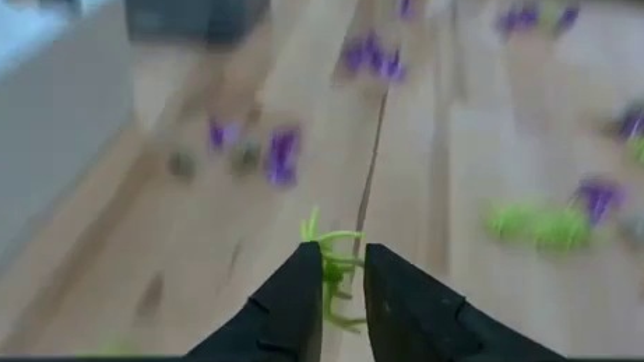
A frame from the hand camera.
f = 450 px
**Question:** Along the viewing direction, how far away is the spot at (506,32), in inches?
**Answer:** That's 16.2 inches.

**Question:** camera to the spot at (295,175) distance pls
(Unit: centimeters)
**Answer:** Maybe 25.5 centimeters.

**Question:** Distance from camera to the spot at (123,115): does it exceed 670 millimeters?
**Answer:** No.

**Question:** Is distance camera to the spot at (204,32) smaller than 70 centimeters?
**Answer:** Yes.

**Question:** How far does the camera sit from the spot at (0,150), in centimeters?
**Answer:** 18.1 centimeters from the camera.

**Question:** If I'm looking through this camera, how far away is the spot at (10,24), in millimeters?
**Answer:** Approximately 278 millimeters.

